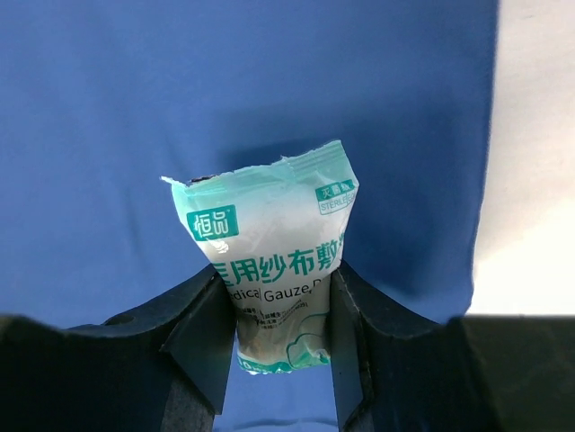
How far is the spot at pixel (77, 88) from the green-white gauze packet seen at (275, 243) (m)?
0.090

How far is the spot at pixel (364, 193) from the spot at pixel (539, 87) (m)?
0.068

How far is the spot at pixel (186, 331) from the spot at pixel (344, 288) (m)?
0.045

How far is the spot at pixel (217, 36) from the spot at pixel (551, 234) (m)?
0.146

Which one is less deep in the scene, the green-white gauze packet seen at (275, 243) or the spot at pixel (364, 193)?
green-white gauze packet seen at (275, 243)

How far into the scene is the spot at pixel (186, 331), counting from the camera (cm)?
7.4

